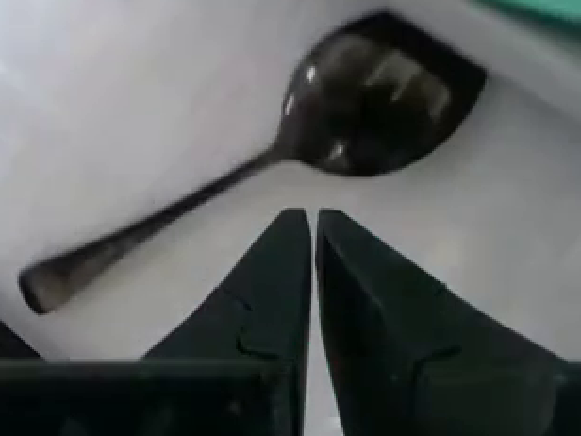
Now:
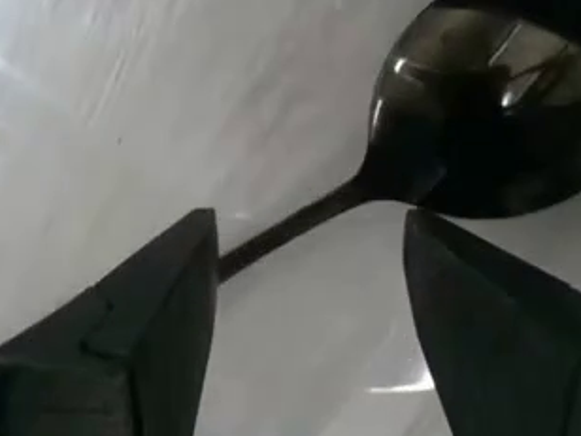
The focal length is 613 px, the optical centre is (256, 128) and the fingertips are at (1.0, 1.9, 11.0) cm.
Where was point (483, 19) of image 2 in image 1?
[369, 50]
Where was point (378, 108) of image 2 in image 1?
[289, 97]
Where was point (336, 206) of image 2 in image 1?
[262, 165]
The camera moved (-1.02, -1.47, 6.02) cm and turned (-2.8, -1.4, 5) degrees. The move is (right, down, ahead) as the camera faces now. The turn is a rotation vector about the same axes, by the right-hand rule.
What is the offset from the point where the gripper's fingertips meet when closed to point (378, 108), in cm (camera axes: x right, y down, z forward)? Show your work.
Match in image 1: (289, 97)
Lens distortion: small
Without the rotation = (289, 97) rotated by (2.8, 1.4, -5) degrees = (300, 63)
Parallax in x = 300 - 378 = -78 px
Pixels from centre = 300 - 256 = 44 px
Depth = (focal length · move right - pixels from centre · move ahead) / parallax = (613 · (-1.02) - 44 · 6.02) / (-78) = (-625.26 - 264.88) / (-78) = -890.14 / (-78) = 11.4 cm
Right of the camera = (x - centre x) · depth / focal length = (378 - 256) · 11.4 / 613 = 2.3 cm
Down from the camera = (y - centre y) · depth / focal length = (108 - 128) · 11.4 / 613 = -0.4 cm
Offset = (right, down, depth) - fingertips = (2.3, -0.4, 11.4) - (1.0, 1.9, 11.0) = (1.3, -2.3, 0.4) cm
Would closing now pinch that exact spot? no
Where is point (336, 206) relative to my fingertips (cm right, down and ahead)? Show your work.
Match in image 1: (262, 165)
Lens distortion: small
Without the rotation = (262, 165) rotated by (2.8, 1.4, -5) degrees = (279, 134)
Parallax in y = 134 - 206 = -72 px
Pixels from centre = 134 - 128 = 6 px
Depth = (focal length · move down - pixels from centre · move ahead) / parallax = (613 · (-1.47) - 6 · 6.02) / (-72) = (-901.11 - 36.12) / (-72) = -937.23 / (-72) = 13.0 cm
Right of the camera = (x - centre x) · depth / focal length = (336 - 256) · 13.0 / 613 = 1.7 cm
Down from the camera = (y - centre y) · depth / focal length = (206 - 128) · 13.0 / 613 = 1.7 cm
Offset = (right, down, depth) - fingertips = (1.7, 1.7, 13.0) - (1.0, 1.9, 11.0) = (0.7, -0.2, 2.0) cm
Would closing now pinch that exact spot? no
